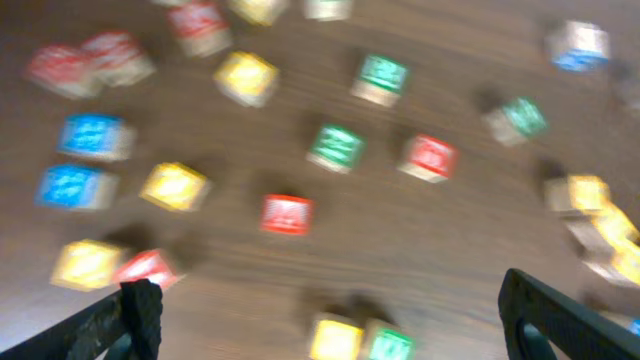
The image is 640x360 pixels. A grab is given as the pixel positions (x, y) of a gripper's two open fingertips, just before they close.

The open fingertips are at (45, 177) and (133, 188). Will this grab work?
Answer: Yes

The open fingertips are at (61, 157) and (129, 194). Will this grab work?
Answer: No

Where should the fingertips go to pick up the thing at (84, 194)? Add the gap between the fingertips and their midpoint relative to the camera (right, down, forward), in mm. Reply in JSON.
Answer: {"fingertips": [[47, 180], [119, 211]], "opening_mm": 67, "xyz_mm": [-204, 13, 277]}

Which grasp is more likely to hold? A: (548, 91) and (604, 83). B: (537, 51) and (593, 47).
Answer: B

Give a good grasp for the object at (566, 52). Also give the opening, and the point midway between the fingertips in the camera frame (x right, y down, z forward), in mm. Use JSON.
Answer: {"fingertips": [[564, 26], [568, 76]], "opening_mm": 59, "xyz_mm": [269, -142, 351]}

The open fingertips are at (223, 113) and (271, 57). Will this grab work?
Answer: Yes

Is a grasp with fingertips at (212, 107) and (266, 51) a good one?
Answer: Yes

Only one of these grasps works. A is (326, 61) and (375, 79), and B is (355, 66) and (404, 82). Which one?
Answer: B

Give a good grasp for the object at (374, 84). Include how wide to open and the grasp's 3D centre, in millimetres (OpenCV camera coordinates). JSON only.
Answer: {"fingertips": [[352, 76], [401, 94]], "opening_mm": 53, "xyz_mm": [56, -94, 322]}

